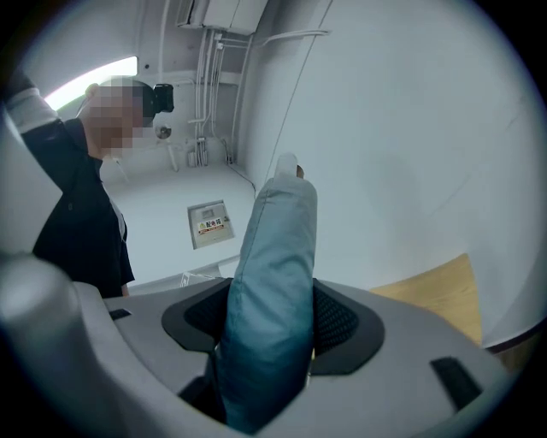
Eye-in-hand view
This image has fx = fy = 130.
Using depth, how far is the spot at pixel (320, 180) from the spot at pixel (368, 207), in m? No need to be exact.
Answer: It's about 0.38 metres.
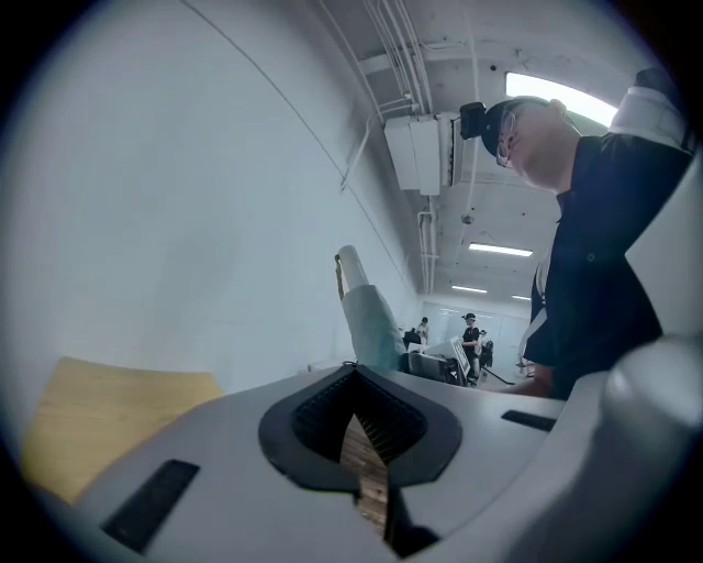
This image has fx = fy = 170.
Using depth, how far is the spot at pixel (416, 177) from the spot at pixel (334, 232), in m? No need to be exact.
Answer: It's about 1.38 metres.
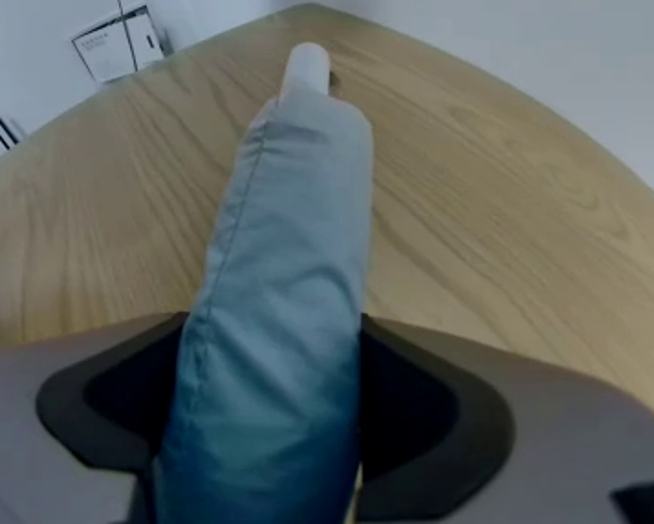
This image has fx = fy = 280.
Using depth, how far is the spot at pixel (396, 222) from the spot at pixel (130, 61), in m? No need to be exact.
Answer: It's about 1.05 metres.
